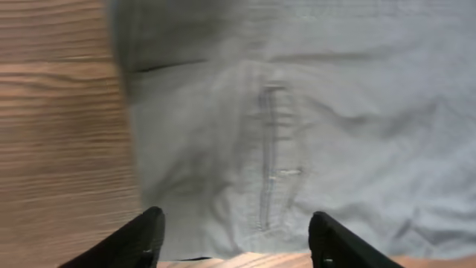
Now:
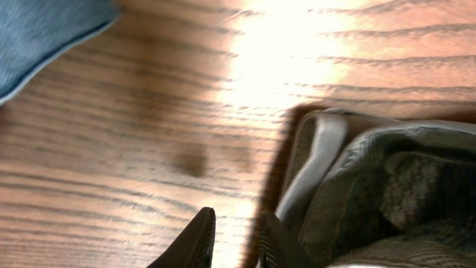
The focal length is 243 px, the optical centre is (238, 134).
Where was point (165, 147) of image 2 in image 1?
[25, 32]
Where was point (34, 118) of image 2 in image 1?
out of view
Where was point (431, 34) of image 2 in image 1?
out of view
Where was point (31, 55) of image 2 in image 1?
out of view
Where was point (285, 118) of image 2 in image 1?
out of view
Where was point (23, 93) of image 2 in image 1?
out of view
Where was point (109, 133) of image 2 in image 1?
out of view
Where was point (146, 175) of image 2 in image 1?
[23, 58]
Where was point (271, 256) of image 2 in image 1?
on the gripper
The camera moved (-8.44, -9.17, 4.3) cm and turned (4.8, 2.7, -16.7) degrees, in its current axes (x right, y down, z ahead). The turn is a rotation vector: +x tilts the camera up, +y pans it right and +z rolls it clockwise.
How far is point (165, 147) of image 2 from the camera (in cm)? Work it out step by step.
Match in image 1: (25, 32)
Lens distortion: small
Corrected for the turn = (25, 32) rotated by (-4.8, -2.7, 16.7) degrees = (50, -6)
Disparity in y = -6 - 147 = -153 px
Pixels from centre = -6 - 134 = -140 px
Depth = (focal length * move down - pixels from centre * move ahead) / disparity = (243 * (-9.17) - (-140) * 4.3) / (-153) = (-2228.31 - (-602)) / (-153) = -1626.31 / (-153) = 10.6 cm
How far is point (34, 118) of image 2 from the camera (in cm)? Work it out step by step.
Match in image 1: out of view, so can't triangulate
Depth ~ 9.3 cm
